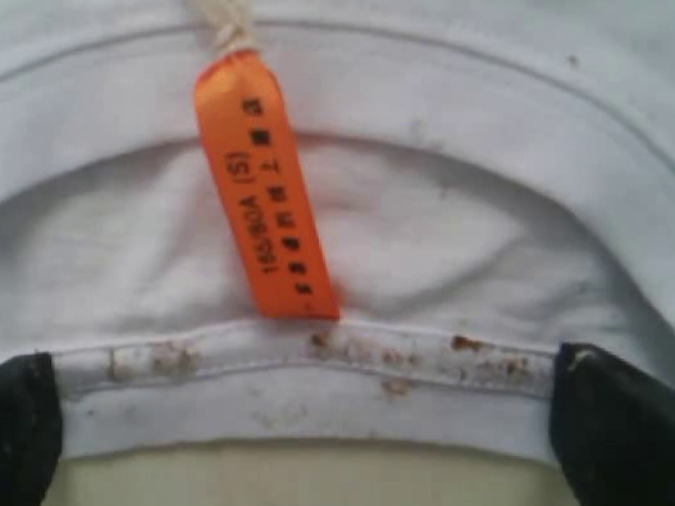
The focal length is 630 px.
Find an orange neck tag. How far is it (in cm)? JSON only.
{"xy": [249, 140], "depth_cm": 9.0}
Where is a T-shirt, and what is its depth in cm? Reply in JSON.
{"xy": [498, 108], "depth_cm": 10.5}
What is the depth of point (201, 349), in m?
0.116
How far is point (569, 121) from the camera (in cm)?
10.6
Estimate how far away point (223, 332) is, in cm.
11.6
